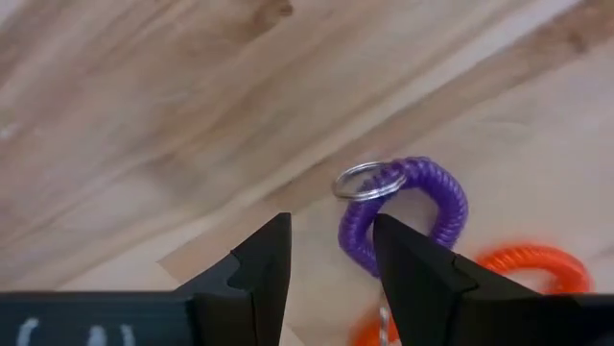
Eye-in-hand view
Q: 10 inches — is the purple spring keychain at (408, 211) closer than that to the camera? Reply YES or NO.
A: YES
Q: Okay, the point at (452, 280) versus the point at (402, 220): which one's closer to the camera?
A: The point at (452, 280)
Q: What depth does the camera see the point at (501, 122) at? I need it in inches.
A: About 4.6 inches
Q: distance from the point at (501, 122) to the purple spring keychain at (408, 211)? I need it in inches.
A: About 1.9 inches
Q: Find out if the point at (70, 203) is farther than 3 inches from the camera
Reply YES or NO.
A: YES
